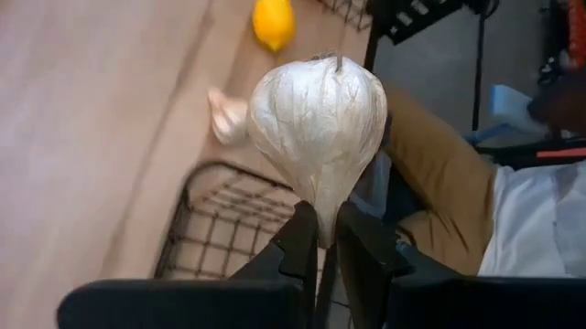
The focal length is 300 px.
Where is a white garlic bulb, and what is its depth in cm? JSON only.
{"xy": [318, 105], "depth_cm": 9.2}
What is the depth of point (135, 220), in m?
0.274
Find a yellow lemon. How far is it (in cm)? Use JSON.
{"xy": [273, 17], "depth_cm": 33.0}
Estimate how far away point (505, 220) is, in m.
0.530
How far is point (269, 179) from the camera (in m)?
0.333
